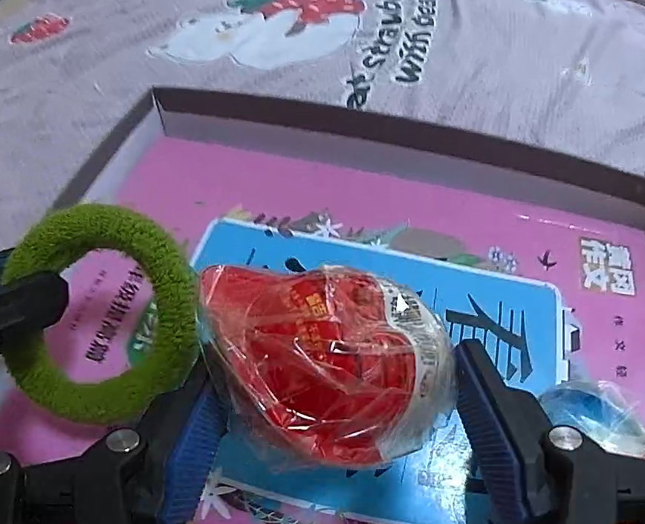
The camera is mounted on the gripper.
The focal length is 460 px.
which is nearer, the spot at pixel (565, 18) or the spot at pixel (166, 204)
The spot at pixel (166, 204), by the look of it.

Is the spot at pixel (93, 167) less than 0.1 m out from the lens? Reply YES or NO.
NO

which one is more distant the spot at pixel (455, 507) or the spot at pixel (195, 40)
The spot at pixel (195, 40) is farther.

